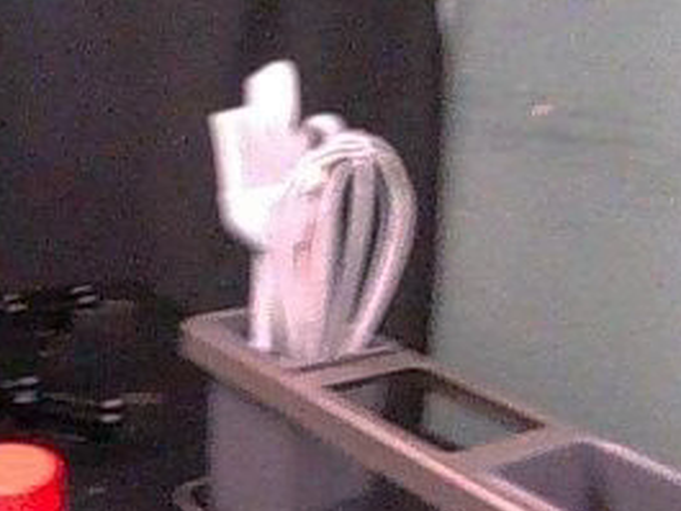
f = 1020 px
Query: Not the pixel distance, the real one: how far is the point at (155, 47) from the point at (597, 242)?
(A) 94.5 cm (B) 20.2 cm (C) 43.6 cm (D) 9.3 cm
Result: (C)
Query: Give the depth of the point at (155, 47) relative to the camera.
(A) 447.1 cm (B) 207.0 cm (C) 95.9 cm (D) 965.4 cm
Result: (C)
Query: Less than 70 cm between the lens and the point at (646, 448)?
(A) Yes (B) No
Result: (B)
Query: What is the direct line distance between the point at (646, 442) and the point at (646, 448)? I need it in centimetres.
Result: 0.5 cm
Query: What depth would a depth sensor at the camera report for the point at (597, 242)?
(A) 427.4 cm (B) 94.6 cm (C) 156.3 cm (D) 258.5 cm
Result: (B)
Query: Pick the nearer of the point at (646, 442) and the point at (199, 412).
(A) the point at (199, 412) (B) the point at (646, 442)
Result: (A)
